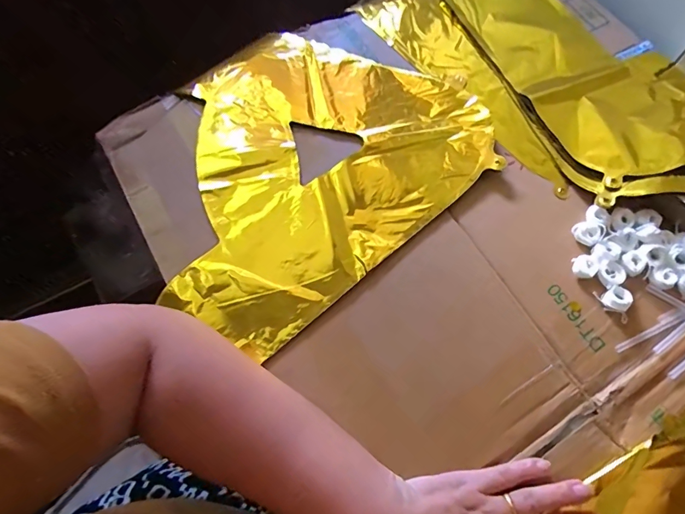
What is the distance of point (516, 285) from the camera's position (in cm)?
35.4

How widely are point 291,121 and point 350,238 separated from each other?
14.8cm

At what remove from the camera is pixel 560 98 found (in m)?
0.425

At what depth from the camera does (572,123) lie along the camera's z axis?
40.8 centimetres

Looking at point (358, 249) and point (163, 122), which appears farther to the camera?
point (163, 122)

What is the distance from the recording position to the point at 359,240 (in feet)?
1.258

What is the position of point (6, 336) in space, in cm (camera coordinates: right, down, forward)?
(-16.4, 3.9, 22.2)

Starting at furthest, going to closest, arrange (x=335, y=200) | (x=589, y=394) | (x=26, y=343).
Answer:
(x=335, y=200)
(x=589, y=394)
(x=26, y=343)

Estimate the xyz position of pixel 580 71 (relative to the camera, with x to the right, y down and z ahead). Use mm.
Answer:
(263, -205, 438)

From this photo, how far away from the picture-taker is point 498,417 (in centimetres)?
31.9

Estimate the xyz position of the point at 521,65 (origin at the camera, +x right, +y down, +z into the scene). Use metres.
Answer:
(0.199, -0.212, 0.446)

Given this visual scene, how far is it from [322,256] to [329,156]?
4.08 inches

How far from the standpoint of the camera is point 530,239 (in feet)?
1.215

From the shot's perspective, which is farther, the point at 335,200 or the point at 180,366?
the point at 335,200

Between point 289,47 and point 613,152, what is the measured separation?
1.176ft

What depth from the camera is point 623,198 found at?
360 mm

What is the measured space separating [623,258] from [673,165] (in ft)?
0.334

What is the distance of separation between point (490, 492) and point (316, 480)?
0.124m

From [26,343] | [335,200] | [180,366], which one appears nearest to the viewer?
[26,343]

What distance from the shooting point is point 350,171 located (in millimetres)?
408

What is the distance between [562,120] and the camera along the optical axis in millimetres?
412

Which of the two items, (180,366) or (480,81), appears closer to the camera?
(180,366)

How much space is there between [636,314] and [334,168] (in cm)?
30.3
